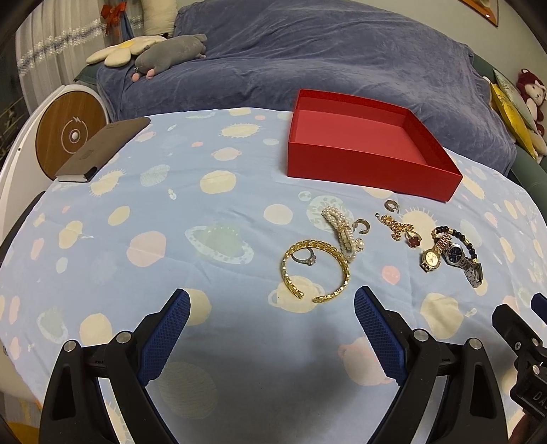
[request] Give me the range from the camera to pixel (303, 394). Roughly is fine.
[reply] Somewhere near 12 centimeters.
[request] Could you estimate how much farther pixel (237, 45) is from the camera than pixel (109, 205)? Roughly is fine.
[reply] Pixel (237, 45) sits 70 centimeters further back.
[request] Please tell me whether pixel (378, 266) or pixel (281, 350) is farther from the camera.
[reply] Pixel (378, 266), it's more distant.
